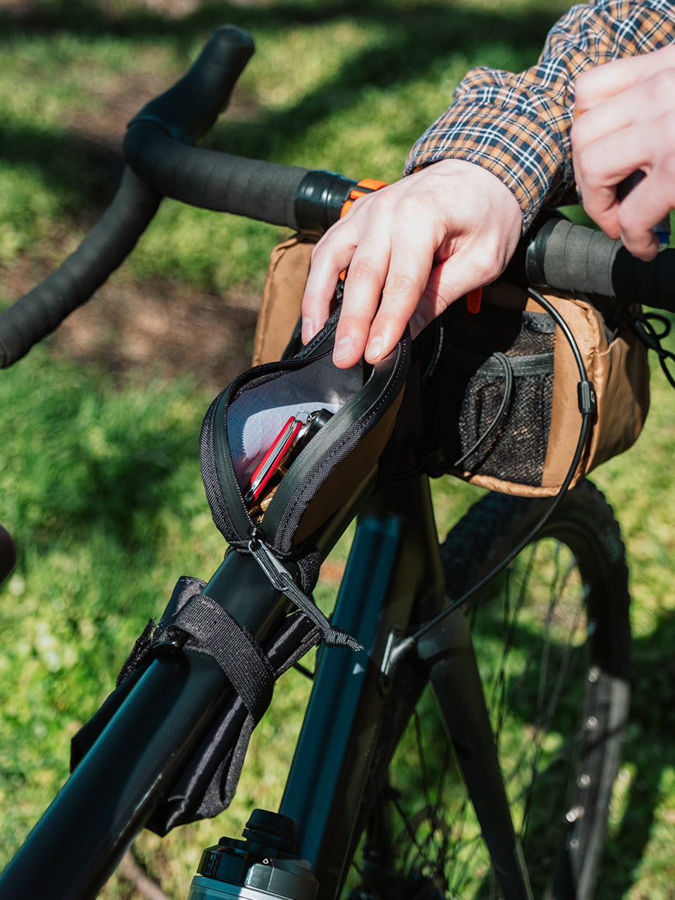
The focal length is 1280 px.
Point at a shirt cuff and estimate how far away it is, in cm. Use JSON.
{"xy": [496, 150], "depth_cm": 76.5}
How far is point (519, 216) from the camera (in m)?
0.77
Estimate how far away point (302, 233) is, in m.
0.87
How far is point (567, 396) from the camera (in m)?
0.83
